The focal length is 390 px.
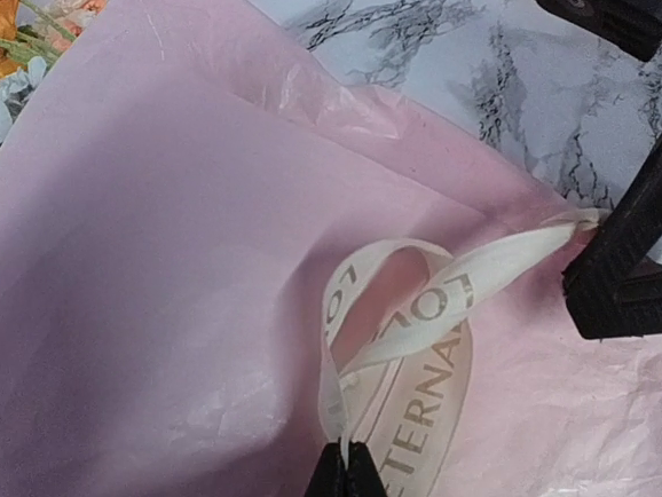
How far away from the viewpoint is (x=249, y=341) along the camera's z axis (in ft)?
0.43

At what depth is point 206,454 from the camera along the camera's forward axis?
0.12 m

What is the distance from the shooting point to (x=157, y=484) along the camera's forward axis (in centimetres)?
10.8

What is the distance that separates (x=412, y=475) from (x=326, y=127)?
0.446ft

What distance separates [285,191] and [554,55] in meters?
0.17

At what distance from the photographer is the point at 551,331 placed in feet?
0.39

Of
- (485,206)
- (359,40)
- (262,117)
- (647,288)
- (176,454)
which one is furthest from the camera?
(359,40)

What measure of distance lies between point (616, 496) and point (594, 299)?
0.08 meters

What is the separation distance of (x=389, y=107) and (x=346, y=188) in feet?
0.16

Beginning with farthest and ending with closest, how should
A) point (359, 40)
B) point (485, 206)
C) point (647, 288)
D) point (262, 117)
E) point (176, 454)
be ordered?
point (359, 40) → point (262, 117) → point (485, 206) → point (176, 454) → point (647, 288)

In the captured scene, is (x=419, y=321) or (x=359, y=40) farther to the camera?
(x=359, y=40)

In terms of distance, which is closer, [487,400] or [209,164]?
[487,400]

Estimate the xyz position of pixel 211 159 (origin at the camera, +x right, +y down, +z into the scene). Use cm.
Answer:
(-5.2, -3.9, 16.0)

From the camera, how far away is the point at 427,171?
0.497 ft

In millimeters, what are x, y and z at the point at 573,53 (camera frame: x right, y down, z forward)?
(141, -116, 177)

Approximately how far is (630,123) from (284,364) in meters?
0.21

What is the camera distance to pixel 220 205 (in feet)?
0.50

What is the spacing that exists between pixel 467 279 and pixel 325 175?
0.07 meters

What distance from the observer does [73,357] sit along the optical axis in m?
0.12

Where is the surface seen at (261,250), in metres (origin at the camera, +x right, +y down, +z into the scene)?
(-0.026, 0.001, 0.145)

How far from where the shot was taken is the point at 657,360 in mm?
110

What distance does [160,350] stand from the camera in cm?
12.9

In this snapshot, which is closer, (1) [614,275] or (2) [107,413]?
(1) [614,275]
